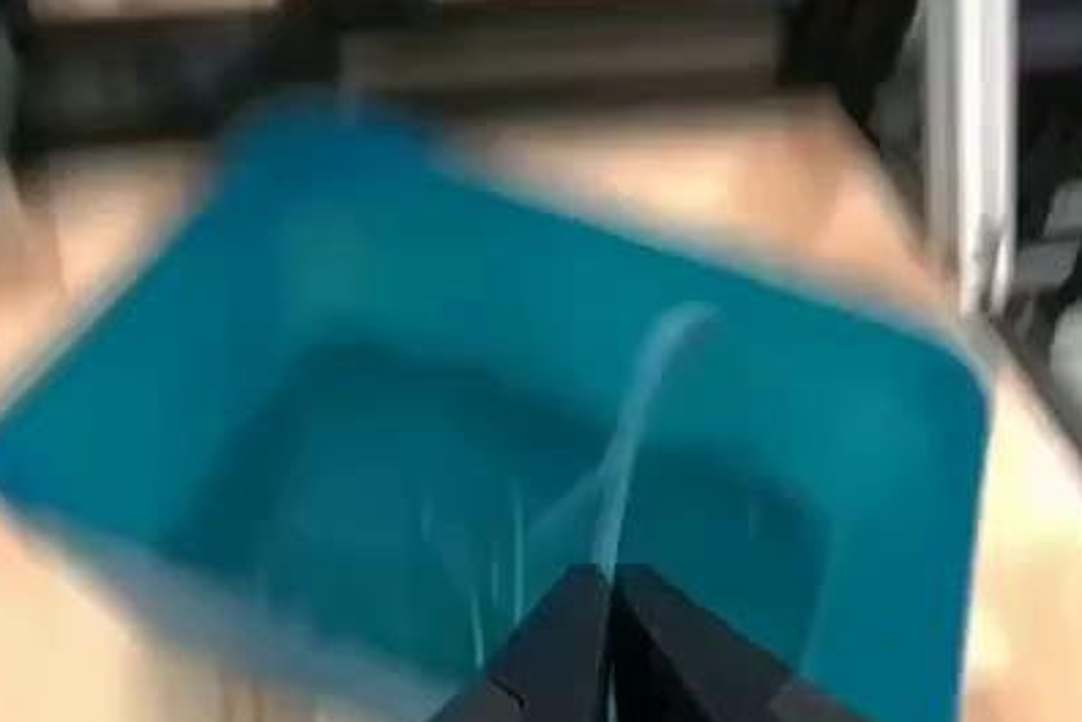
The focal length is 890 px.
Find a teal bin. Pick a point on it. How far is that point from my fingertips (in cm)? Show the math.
Where the fingertips would meet: pixel (617, 607), depth ≈ 11.0 cm
Teal bin: pixel (416, 392), depth ≈ 25.7 cm
Forward = object depth − fingertip depth = 25.7 − 11.0 = 14.7 cm
Right of the fingertips ≈ -4.5 cm
Down from the fingertips ≈ -3.6 cm
Distance = √(forward² + right² + down²) = √(14.7² + (-4.5)² + (-3.6)²) = 15.8 cm
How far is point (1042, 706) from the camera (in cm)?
22.2
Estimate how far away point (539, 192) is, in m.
0.214
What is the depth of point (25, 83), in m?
0.287
